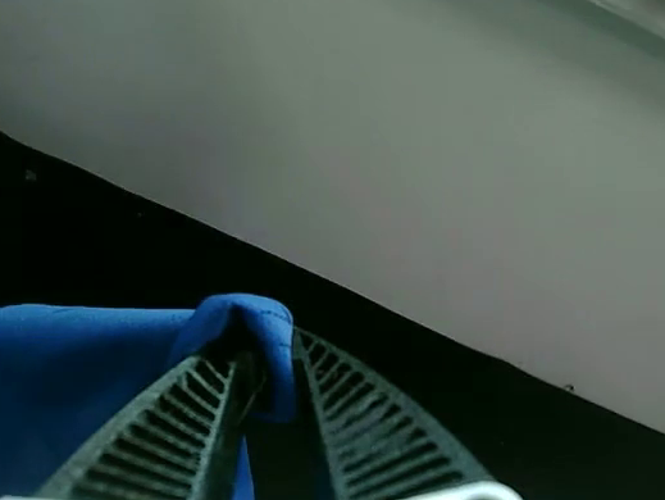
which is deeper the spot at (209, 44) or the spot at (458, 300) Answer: The spot at (458, 300) is deeper.
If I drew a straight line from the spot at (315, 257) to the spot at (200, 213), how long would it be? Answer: Roughly 3.6 inches in a straight line.
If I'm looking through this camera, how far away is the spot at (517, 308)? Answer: Roughly 16.6 inches.
